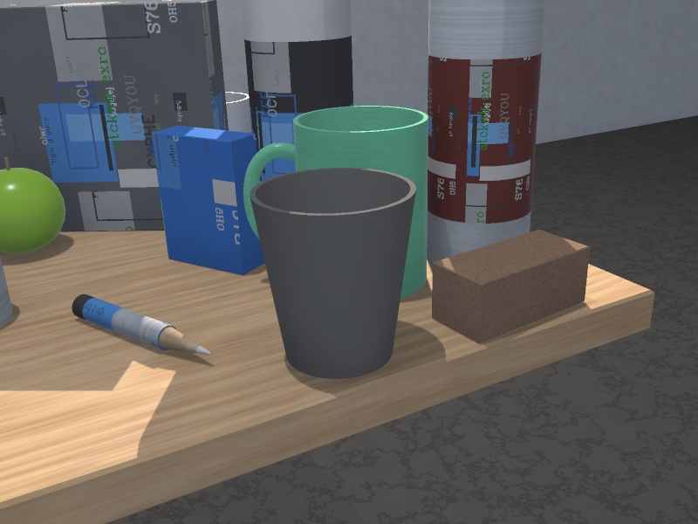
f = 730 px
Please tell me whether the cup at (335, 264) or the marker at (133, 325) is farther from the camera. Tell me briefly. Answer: The more distant is the marker.
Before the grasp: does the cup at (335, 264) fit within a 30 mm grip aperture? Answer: no
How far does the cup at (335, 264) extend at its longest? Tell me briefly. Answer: Roughly 122 mm.
